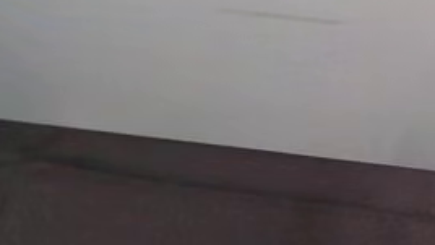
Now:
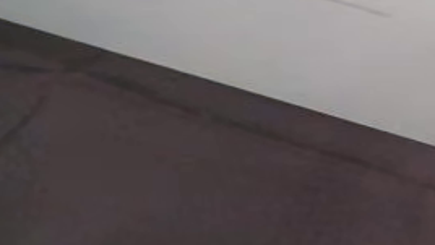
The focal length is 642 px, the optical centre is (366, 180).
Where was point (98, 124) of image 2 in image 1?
[65, 212]
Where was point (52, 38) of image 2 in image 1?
[2, 124]
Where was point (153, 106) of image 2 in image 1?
[118, 181]
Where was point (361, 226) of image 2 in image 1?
out of view
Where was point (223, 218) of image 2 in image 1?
out of view
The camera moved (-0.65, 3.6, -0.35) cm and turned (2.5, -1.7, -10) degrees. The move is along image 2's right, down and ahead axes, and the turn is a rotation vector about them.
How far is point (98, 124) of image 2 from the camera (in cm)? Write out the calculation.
In image 1: (65, 212)
Lens distortion: small
Corrected for the turn = (65, 212) rotated by (-2.5, 1.7, 10) degrees = (84, 189)
Shift in y = 189 - 124 = 65 px
Pixels from centre = 189 - 180 = 9 px
Depth = (focal length * move down - pixels from centre * move ahead) / shift = (642 * 3.6 - 9 * (-0.35)) / 65 = (2311.2 - (-3.15)) / 65 = 2314.35 / 65 = 35.6 cm
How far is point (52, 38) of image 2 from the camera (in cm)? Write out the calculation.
In image 1: (2, 124)
Lens distortion: too large to triangulate
Depth by eye ~ 40.1 cm
